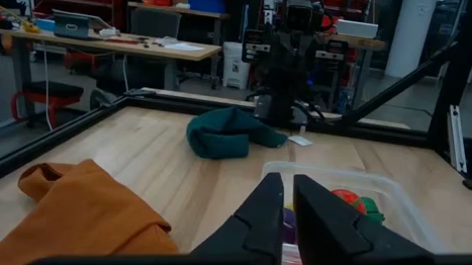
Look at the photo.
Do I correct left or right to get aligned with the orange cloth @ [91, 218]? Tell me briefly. Should be left.
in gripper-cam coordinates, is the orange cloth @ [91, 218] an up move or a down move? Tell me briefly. Looks like down.
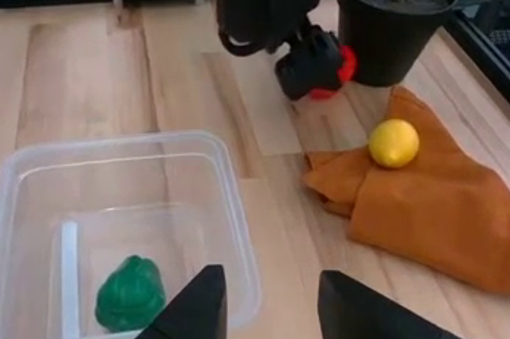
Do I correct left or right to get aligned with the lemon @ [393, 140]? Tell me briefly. Should be right.
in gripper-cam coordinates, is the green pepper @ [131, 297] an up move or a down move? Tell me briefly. Looks like down.
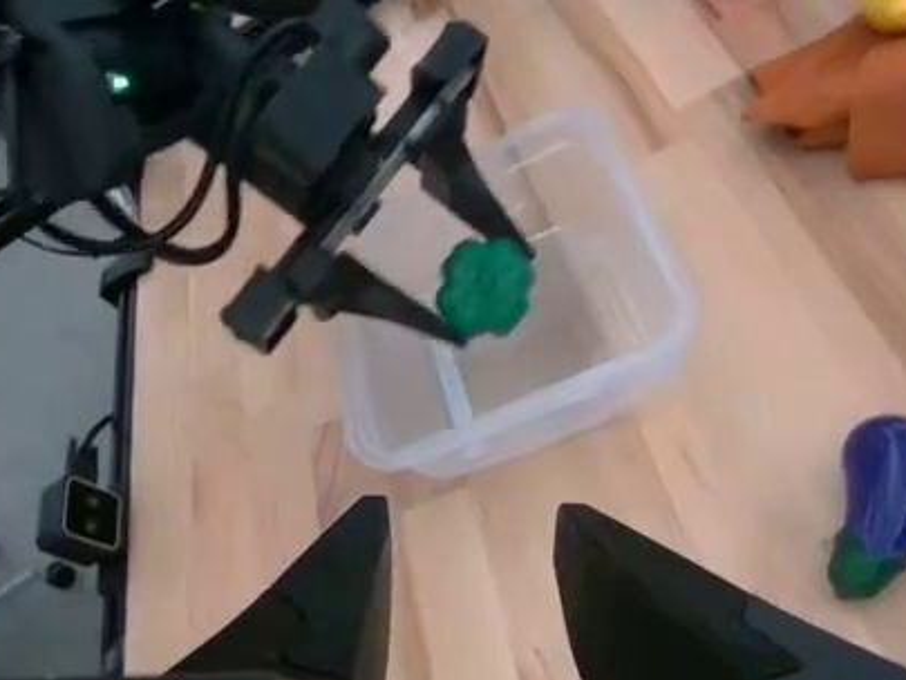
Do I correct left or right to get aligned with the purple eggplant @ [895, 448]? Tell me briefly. Should be right.
